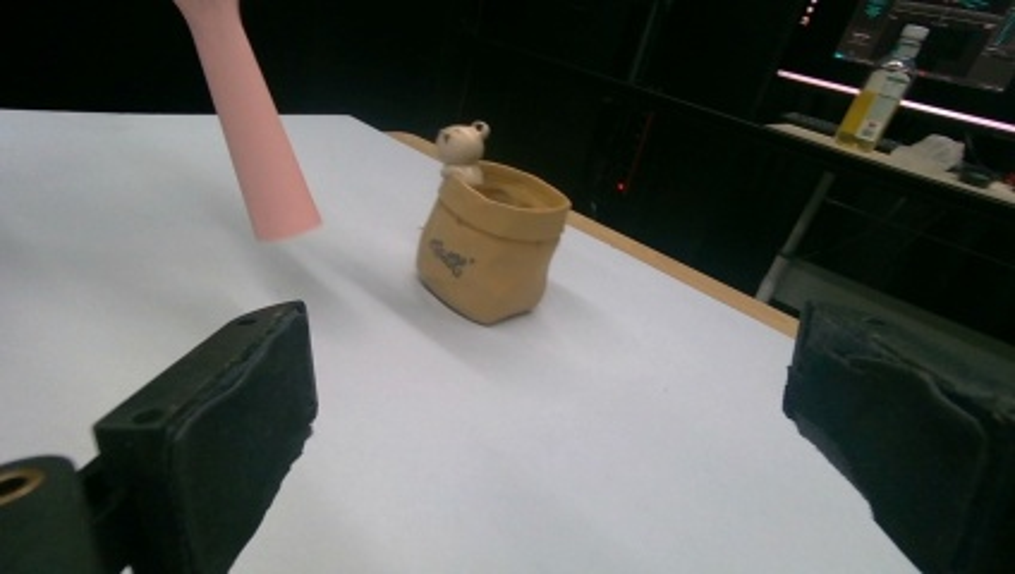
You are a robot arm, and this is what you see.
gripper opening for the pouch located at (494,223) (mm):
76
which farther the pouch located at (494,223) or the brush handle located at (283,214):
pouch
